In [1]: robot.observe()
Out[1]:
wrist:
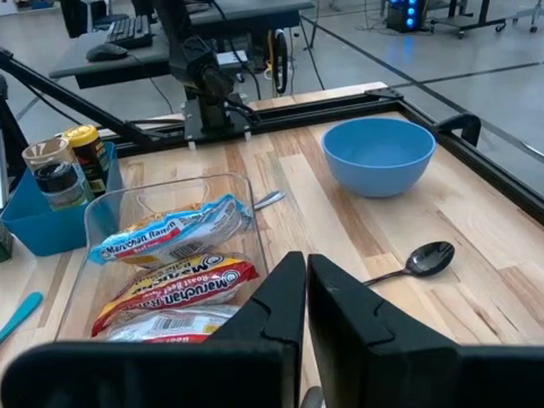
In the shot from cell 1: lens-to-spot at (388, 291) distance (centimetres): 39
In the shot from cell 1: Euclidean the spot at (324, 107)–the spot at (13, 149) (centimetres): 59
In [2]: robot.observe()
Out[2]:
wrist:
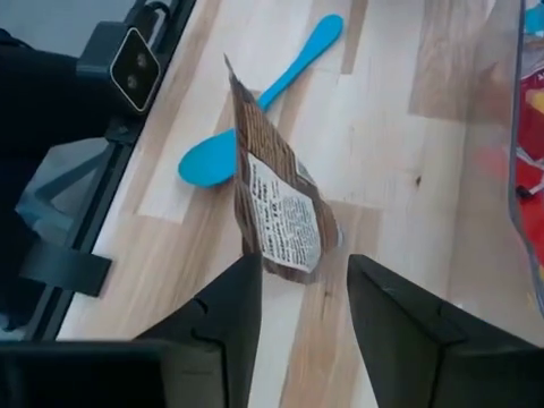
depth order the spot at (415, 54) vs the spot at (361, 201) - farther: spot at (415, 54)
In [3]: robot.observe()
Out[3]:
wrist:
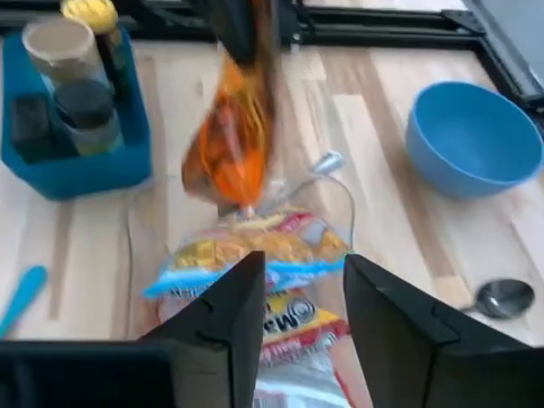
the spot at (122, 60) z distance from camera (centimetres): 41
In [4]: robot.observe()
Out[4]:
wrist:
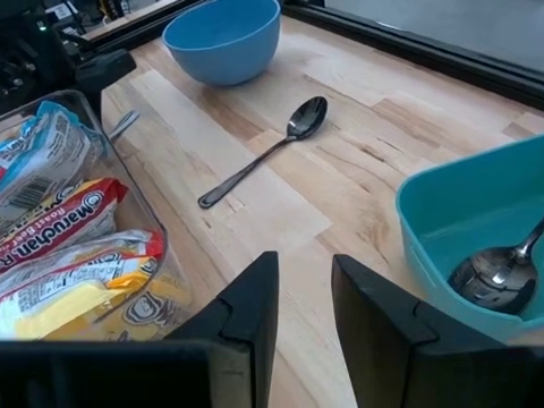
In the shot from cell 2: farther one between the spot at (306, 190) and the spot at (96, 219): spot at (96, 219)
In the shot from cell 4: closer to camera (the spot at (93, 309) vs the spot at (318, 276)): spot at (93, 309)
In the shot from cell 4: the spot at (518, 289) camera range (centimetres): 21
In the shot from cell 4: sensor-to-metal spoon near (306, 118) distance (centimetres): 38
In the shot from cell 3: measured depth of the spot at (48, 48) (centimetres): 33
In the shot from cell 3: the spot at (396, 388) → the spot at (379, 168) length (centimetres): 40
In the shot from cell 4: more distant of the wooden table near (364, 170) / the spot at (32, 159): wooden table near (364, 170)
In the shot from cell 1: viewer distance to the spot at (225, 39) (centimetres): 113
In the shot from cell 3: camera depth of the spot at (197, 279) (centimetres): 24
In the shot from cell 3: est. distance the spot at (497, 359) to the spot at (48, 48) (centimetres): 39
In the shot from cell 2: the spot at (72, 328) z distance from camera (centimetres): 23
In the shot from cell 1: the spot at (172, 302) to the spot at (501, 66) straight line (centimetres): 400
